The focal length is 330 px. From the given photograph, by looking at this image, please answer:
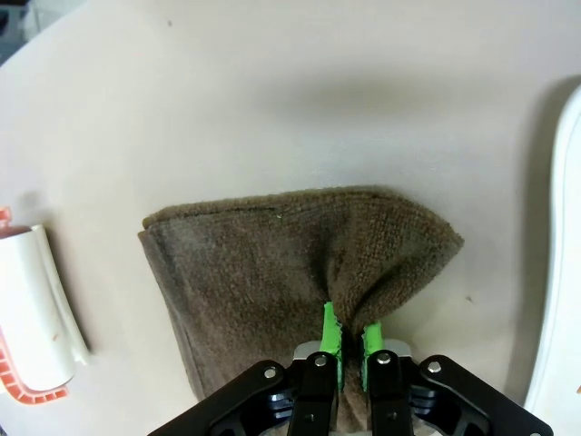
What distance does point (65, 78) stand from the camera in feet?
0.518

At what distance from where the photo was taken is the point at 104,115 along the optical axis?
0.517 ft

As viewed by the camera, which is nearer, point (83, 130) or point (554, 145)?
point (554, 145)

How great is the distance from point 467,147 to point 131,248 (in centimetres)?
17.8

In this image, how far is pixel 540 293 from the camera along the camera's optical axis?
13.1 centimetres

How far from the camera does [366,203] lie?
0.136m

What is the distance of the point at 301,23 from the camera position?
0.127 m

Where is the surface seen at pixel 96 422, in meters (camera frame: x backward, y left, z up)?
(-0.235, 0.176, -0.182)

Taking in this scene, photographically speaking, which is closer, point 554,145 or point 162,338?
point 554,145

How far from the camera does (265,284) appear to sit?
154mm

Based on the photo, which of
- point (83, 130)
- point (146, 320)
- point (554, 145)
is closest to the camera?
point (554, 145)

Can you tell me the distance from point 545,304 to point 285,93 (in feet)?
0.550

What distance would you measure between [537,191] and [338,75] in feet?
0.347

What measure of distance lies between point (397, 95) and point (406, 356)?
0.103 meters

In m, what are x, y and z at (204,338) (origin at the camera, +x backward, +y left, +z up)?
(-0.169, 0.044, -0.060)

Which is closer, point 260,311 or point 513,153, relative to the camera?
point 513,153

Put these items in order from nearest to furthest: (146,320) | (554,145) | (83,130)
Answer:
(554,145) → (83,130) → (146,320)

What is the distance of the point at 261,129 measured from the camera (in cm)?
14.3

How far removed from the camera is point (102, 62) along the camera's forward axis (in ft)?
0.494

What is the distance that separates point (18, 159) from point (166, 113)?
0.139 meters

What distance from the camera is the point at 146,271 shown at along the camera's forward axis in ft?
0.571

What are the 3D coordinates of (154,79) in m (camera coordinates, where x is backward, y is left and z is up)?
(-0.147, 0.066, 0.075)

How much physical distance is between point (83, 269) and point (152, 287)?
56 mm
